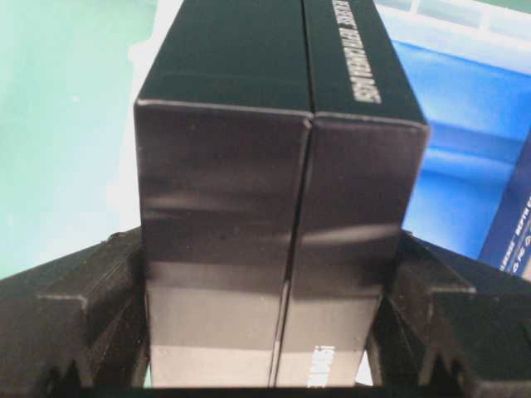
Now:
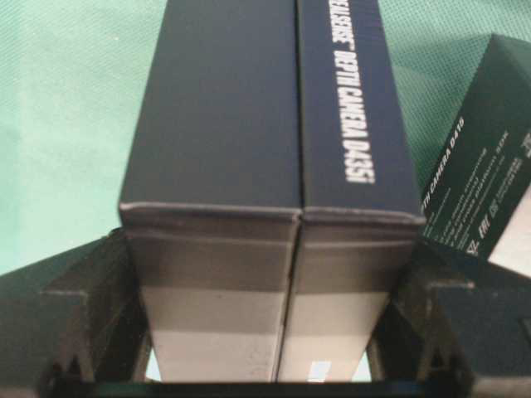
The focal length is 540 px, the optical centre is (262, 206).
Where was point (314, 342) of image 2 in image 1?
out of view
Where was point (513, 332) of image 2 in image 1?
on the gripper
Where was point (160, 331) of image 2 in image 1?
moved
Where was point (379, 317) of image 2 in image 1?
on the gripper
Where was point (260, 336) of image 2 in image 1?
out of view
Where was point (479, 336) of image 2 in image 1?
on the gripper
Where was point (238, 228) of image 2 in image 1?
moved
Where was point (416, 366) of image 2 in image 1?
on the gripper
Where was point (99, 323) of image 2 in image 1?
on the gripper
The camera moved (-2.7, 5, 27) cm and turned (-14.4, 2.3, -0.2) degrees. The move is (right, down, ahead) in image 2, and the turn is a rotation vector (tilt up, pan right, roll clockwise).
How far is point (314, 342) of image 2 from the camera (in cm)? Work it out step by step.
In image 1: out of view, so can't triangulate
Depth ~ 12.2 cm
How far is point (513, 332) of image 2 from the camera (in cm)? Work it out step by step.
In image 1: it moves with the camera, so can't triangulate
Depth ~ 8.0 cm
